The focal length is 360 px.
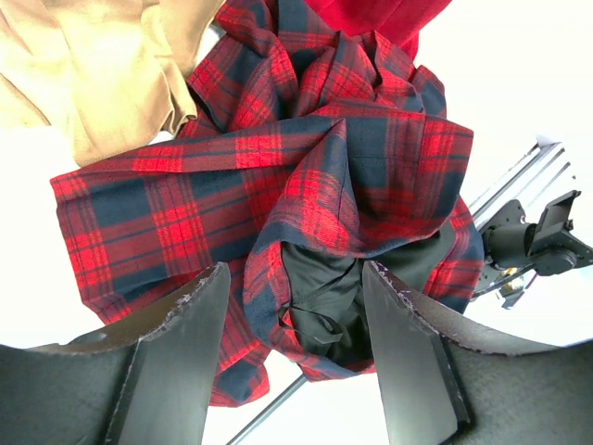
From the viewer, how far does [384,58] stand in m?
0.447

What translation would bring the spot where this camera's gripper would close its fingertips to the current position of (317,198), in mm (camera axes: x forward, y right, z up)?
(104, 13, 32)

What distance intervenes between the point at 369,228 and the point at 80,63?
27.1 cm

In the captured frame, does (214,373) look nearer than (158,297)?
Yes

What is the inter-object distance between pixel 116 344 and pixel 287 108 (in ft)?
1.075

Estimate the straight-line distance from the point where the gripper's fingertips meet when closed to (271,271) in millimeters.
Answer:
117

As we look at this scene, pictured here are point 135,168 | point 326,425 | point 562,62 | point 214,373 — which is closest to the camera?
point 214,373

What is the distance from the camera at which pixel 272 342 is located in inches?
10.36

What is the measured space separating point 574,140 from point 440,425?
0.783 m

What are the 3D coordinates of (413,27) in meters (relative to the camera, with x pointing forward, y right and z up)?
(0.441, 0.136, 0.231)

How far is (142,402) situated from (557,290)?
28.77 inches

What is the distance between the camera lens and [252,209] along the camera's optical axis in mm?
308

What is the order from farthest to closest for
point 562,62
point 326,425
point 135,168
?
point 562,62
point 326,425
point 135,168

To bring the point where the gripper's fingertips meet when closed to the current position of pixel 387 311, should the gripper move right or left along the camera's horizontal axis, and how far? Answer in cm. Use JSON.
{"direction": "right", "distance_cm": 2.9}

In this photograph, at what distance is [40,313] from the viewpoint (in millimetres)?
276

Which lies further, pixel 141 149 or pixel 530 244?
pixel 530 244

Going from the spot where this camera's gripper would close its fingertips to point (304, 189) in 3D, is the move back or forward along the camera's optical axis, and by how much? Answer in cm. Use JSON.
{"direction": "forward", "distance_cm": 10.5}

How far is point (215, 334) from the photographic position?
0.127 meters

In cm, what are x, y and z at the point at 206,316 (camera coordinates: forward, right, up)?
(11.4, -3.0, -3.0)

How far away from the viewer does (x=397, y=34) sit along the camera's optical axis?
45.2cm

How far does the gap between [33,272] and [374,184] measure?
28.8 cm

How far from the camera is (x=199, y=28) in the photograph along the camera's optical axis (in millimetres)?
356

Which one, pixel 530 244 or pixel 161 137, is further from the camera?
pixel 530 244

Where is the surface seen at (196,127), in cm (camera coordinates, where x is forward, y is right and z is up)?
(34.8, -9.9, 8.7)

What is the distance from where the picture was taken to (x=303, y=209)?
243mm

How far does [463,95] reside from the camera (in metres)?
0.572

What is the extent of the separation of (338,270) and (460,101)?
40.8 centimetres
